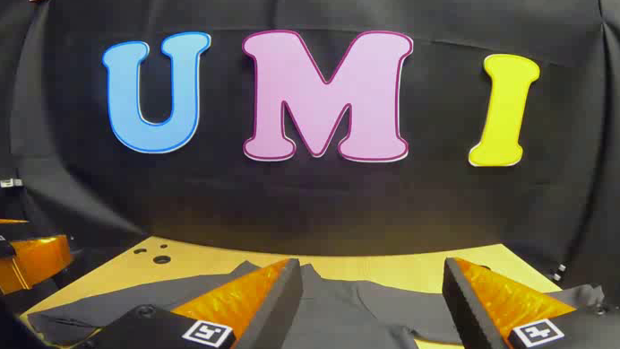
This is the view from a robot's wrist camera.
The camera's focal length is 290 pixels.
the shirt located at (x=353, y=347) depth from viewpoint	375 millimeters
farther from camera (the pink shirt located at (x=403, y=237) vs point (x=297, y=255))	No pink shirt visible
